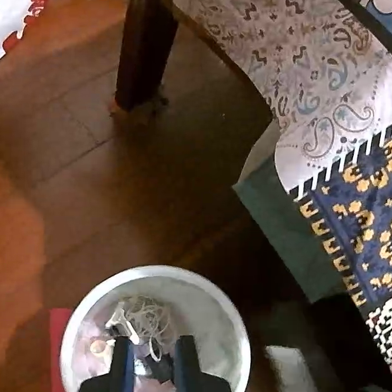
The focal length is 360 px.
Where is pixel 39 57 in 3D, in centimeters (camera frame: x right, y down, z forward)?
(-28.3, -27.4, 60.5)

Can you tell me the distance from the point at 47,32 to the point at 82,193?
0.359m

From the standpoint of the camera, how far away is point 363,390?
0.088m

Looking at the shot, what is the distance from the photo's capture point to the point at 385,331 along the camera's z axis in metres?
0.254

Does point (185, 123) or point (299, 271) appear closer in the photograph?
point (299, 271)

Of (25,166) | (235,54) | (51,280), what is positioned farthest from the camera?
(25,166)

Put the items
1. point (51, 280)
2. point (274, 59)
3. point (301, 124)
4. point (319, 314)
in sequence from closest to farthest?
1. point (301, 124)
2. point (274, 59)
3. point (51, 280)
4. point (319, 314)

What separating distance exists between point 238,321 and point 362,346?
395mm

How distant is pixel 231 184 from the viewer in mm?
617

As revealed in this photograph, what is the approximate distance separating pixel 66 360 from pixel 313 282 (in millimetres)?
408

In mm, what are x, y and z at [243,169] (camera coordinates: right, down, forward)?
(80, -45, 612)

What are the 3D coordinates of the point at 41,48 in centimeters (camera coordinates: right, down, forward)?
(-28.5, -29.6, 61.2)

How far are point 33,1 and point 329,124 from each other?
2.043 ft

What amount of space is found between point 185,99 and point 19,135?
0.299 m

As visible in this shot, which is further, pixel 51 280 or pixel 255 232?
pixel 255 232

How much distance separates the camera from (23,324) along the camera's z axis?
45.2 cm

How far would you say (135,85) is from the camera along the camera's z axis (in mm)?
536

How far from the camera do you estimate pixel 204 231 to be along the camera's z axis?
57.5 cm

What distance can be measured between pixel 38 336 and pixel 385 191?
0.468m

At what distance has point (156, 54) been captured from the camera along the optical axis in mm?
486

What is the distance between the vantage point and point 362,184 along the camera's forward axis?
8.28 inches

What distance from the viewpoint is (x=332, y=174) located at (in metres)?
0.206

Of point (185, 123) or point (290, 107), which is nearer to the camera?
point (290, 107)
